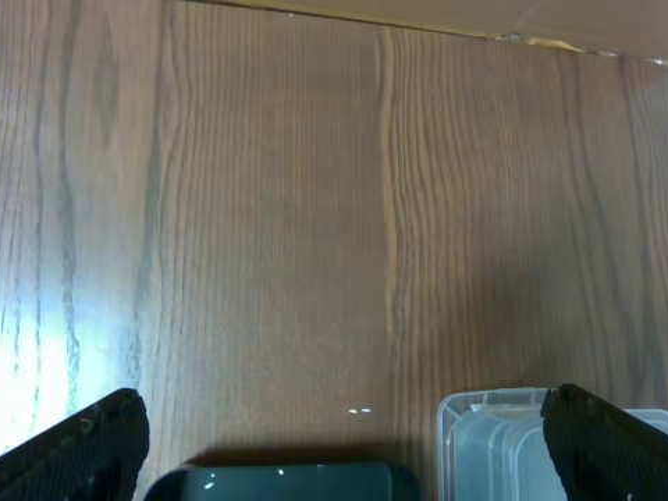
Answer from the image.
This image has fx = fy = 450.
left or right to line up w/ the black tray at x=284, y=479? Left.
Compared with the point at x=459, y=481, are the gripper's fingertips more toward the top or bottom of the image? Top.
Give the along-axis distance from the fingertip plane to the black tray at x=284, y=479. 15.5cm.
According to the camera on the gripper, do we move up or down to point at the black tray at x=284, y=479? Down.
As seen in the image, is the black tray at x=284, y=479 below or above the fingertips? Below.
